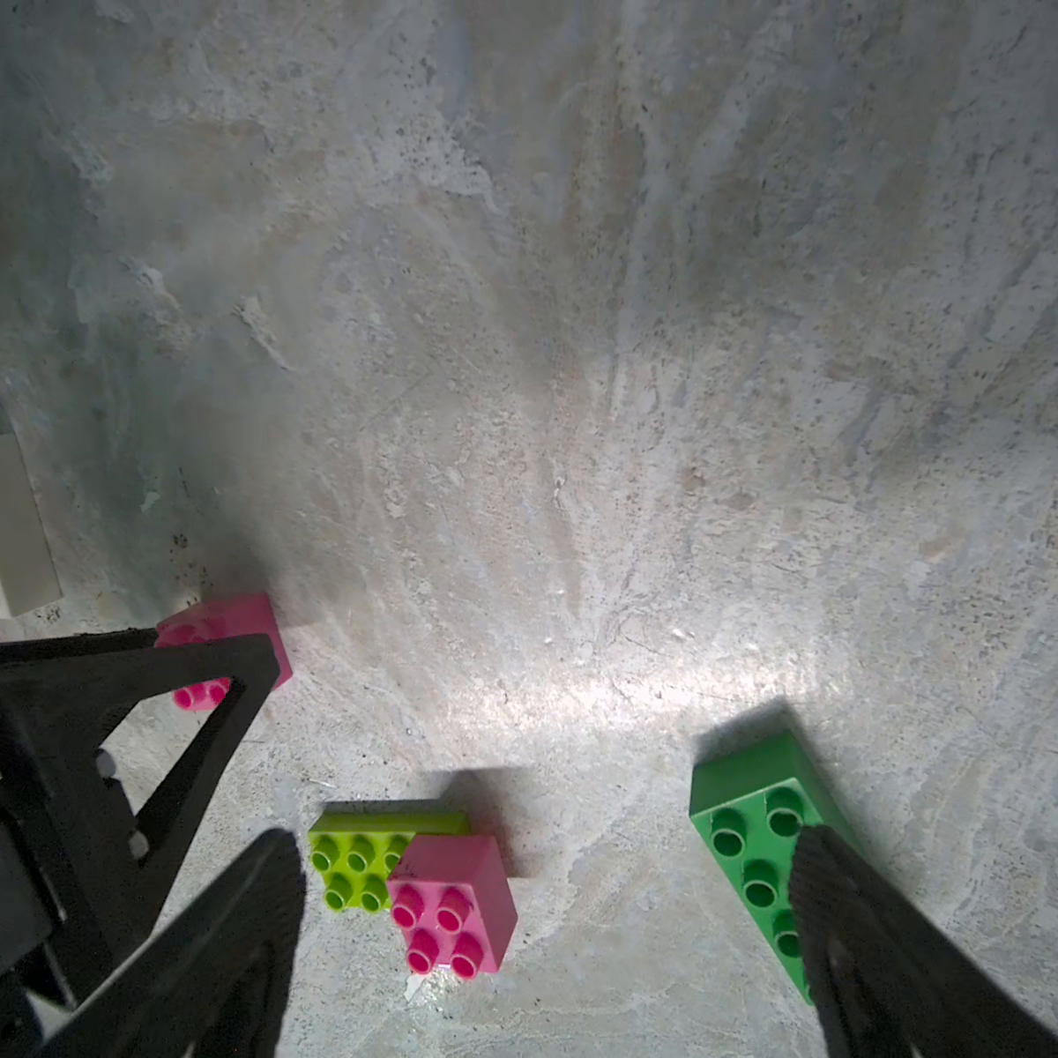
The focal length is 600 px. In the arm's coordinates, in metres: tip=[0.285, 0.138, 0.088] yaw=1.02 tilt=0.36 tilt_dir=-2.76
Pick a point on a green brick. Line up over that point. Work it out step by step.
Green brick: pixel (360, 843)
Where the gripper would land: (625, 630)
Gap right in the image ≈ -0.091 m
Gap up in the image ≈ -0.085 m
Image right, in the arm's axes = (cos(yaw), sin(yaw)) = (cos(1.02), sin(1.02)) = (0.523, 0.852)
Image up, in the arm's axes = (-sin(yaw), cos(yaw)) = (-0.852, 0.523)
Move = gap right × image right + gap up × image up = -0.091 × (0.523, 0.852) + (-0.085) × (-0.852, 0.523) = (0.025, -0.122) m
Goal = tip + move = (0.285, 0.138) + (0.025, -0.122) = (0.310, 0.016) m
Distance to move = √(0.025² + (-0.122)²) = 0.125 m
Lined up before the move (within 0.02 m)? 0.125 ≥ 0.02, so no
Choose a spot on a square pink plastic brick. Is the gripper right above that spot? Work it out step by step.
Square pink plastic brick: pixel (454, 909)
Where the gripper would land: (625, 630)
Gap right in the image ≈ -0.044 m
Gap up in the image ≈ -0.076 m
Image right, in the arm's axes = (cos(yaw), sin(yaw)) = (cos(1.02), sin(1.02)) = (0.523, 0.852)
Image up, in the arm's axes = (-sin(yaw), cos(yaw)) = (-0.852, 0.523)
Move = gap right × image right + gap up × image up = -0.044 × (0.523, 0.852) + (-0.076) × (-0.852, 0.523) = (0.042, -0.077) m
Goal = tip + move = (0.285, 0.138) + (0.042, -0.077) = (0.327, 0.061) m
Distance to move = √(0.042² + (-0.077)²) = 0.088 m
Lined up (within 0.02 m)? 0.088 ≥ 0.02, so no
